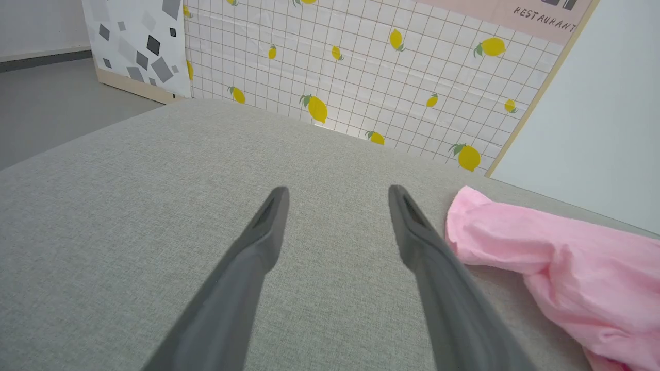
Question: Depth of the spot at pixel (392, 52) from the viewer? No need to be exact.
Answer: 740 millimetres

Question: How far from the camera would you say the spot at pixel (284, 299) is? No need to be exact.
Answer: 179 millimetres

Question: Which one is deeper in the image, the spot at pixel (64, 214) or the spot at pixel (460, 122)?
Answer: the spot at pixel (460, 122)

